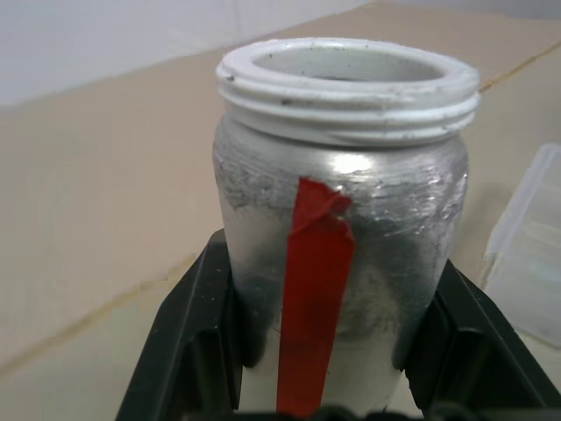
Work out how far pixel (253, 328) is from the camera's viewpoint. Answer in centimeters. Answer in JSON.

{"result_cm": 6.8}

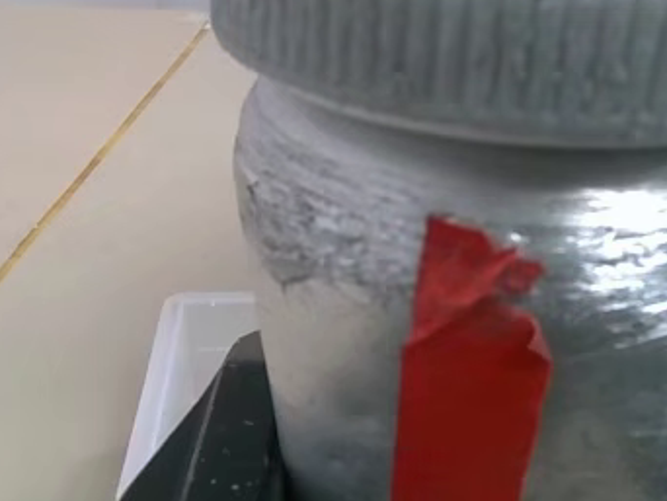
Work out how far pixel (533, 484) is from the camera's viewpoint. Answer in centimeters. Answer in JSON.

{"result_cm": 5.6}

